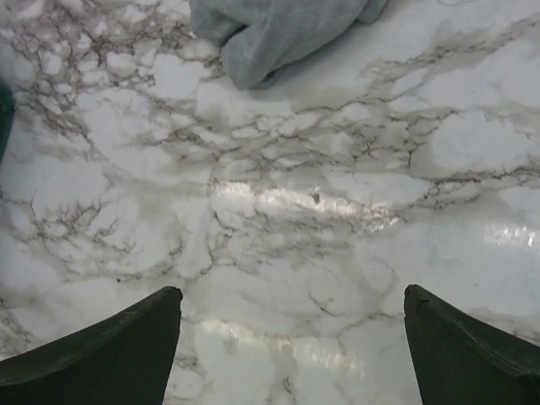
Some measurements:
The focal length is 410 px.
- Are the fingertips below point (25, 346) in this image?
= no
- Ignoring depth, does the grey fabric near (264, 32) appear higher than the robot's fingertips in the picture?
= yes
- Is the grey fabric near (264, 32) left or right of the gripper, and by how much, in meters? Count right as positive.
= -0.021
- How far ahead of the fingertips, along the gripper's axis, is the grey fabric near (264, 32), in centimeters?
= 20.3
